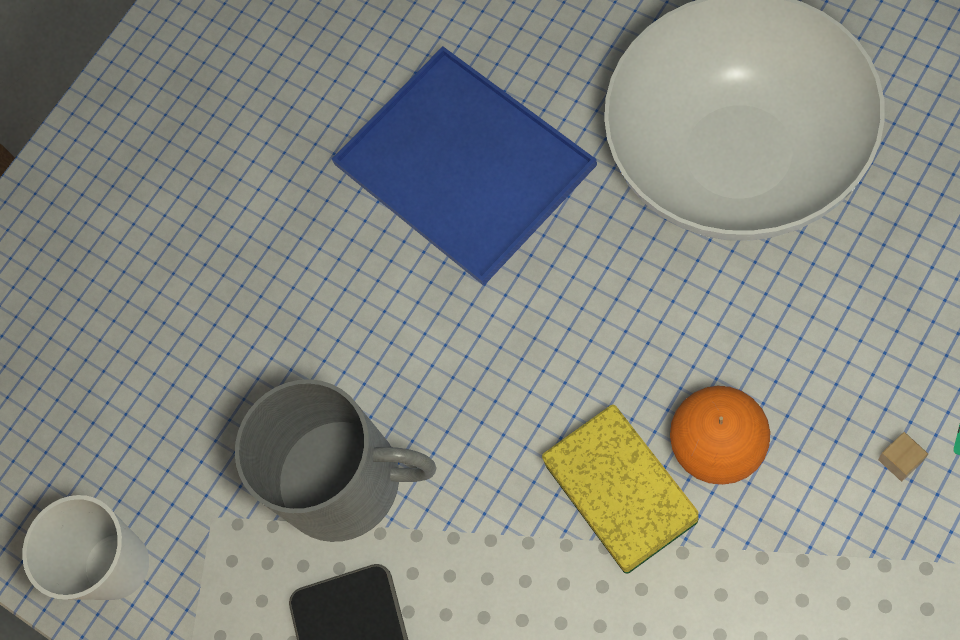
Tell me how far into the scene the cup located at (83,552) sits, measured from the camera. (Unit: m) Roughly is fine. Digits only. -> 0.95
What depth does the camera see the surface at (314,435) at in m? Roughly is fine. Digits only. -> 0.96
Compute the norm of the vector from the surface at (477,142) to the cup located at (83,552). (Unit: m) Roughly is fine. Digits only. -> 0.43
